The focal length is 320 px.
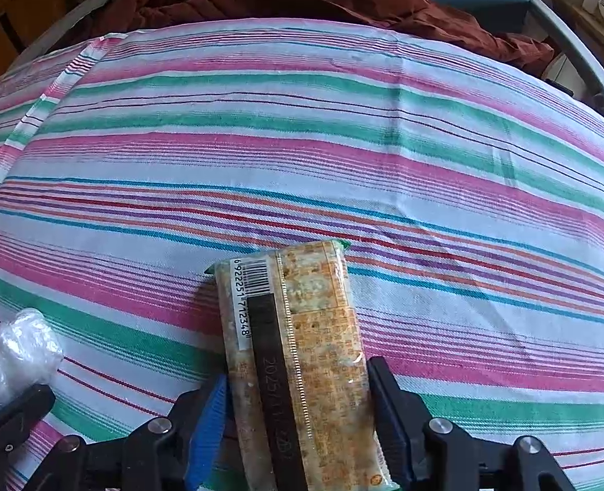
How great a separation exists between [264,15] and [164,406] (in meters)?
0.388

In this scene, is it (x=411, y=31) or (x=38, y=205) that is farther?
(x=411, y=31)

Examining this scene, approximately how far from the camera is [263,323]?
0.107 metres

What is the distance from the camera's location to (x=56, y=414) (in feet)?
0.341

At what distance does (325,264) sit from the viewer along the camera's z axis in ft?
0.385

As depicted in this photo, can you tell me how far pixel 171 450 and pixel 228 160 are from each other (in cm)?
14.0

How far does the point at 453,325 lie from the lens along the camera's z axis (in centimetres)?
12.2

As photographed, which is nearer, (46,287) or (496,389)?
(496,389)

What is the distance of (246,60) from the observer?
0.210 metres

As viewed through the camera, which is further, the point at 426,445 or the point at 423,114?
the point at 423,114

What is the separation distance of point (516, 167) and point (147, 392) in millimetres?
230

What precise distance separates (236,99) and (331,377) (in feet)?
0.566

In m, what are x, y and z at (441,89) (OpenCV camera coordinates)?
(0.097, -0.113, 0.191)

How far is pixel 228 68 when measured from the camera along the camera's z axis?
0.207 m

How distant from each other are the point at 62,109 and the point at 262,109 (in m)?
0.199

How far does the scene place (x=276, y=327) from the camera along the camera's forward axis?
0.106 metres

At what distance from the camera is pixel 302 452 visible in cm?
8.8

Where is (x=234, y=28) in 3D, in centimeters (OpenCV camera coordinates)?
(-6.1, -20.3, 24.1)

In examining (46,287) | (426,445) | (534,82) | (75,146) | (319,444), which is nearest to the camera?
(426,445)

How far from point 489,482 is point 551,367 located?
0.286 ft

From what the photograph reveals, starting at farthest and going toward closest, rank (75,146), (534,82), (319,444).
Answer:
(534,82) → (75,146) → (319,444)

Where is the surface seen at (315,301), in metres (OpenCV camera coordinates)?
(0.005, 0.020, 0.110)

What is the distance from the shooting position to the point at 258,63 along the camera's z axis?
207 mm
